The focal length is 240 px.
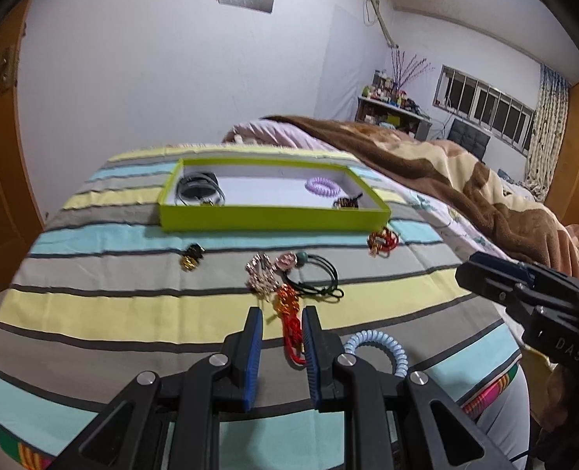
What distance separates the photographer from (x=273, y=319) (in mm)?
178

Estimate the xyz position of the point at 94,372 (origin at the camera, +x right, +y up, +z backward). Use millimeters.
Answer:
(-135, -93, -103)

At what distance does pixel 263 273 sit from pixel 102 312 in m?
0.150

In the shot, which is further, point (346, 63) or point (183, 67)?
point (346, 63)

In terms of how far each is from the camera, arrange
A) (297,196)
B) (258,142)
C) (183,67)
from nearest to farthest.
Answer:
(297,196) < (258,142) < (183,67)

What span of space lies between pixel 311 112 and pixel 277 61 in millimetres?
603

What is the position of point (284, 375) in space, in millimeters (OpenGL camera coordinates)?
(-3, -93, -140)

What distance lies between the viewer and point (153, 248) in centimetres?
21.6

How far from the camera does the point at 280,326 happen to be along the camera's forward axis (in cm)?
17.4

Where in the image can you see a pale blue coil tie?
[378,346]

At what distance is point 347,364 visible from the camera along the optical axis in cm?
7.2

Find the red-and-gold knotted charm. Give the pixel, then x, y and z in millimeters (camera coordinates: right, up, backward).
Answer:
(289,327), at (0, -68, -169)

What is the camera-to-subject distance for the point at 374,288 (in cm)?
22.3

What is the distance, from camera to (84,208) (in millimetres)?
246

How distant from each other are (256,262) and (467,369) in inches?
9.09

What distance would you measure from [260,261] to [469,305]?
25.0 cm

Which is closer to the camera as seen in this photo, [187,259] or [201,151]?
[187,259]

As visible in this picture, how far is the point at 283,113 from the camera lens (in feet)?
5.433

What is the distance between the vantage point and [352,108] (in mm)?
2226
